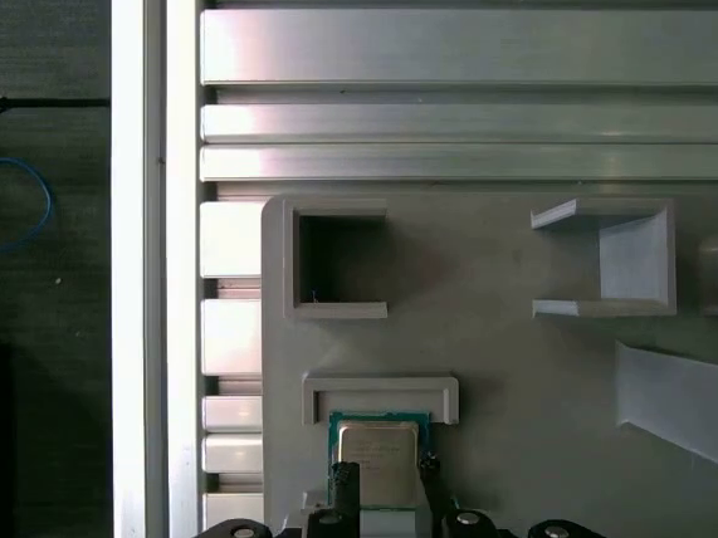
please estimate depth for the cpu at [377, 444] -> around 18.1 cm
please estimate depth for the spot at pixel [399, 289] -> around 19.8 cm
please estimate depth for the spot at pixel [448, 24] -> around 20.8 cm
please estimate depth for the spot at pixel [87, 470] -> around 102.9 cm
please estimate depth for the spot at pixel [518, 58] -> around 20.8 cm
